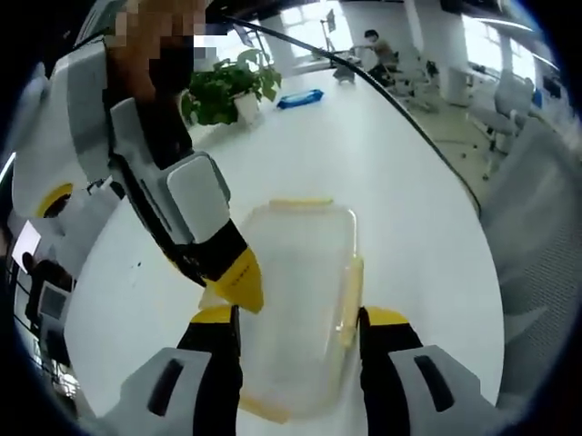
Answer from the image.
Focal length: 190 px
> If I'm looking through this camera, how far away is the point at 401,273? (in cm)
17.7 centimeters.
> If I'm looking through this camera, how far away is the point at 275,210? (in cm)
29.0 centimeters.
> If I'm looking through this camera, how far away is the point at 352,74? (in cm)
76.3 centimeters.
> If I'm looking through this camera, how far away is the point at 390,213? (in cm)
23.1 centimeters.
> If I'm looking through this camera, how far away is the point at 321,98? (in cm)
64.8 centimeters.
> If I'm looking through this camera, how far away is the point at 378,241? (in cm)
21.1 centimeters.
